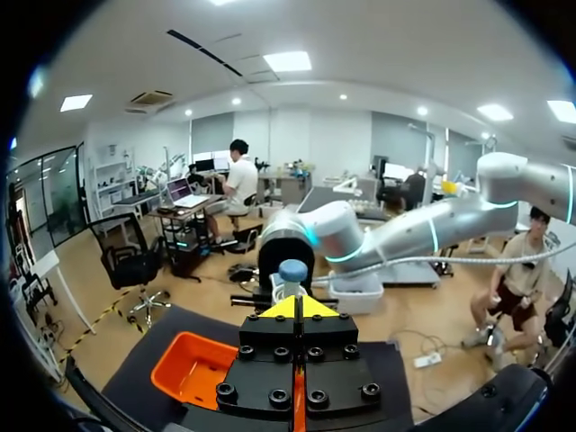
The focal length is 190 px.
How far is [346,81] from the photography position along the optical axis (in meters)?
2.507

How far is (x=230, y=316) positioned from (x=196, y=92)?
392.6 cm

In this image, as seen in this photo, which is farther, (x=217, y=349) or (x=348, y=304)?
(x=348, y=304)

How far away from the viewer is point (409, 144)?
4139mm

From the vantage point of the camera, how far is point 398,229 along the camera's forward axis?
34.6cm

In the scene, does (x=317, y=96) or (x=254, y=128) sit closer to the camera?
(x=317, y=96)

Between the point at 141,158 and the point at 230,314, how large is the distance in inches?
181.80

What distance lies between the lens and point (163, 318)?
1.393ft

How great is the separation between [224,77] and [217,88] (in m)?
0.566

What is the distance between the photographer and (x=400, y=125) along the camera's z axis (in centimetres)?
401.5

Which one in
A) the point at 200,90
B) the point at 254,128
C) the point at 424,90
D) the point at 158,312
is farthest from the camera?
the point at 254,128

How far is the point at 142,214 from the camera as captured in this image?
3502 mm

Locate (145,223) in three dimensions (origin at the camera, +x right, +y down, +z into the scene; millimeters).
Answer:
(-3232, -29, 3134)

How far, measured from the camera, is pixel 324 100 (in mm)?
3639

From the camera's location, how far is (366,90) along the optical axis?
8.802 ft

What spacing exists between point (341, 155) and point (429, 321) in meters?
4.228

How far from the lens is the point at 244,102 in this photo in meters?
3.721

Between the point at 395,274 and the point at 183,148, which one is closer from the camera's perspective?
the point at 395,274

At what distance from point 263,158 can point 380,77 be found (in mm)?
3565

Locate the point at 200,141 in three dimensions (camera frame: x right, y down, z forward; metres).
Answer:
(-3.014, -2.594, 5.001)

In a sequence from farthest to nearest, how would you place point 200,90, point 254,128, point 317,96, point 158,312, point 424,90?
point 254,128, point 317,96, point 200,90, point 424,90, point 158,312

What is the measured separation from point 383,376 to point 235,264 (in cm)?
205.8

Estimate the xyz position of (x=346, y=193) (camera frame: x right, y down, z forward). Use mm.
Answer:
(583, -370, 2209)
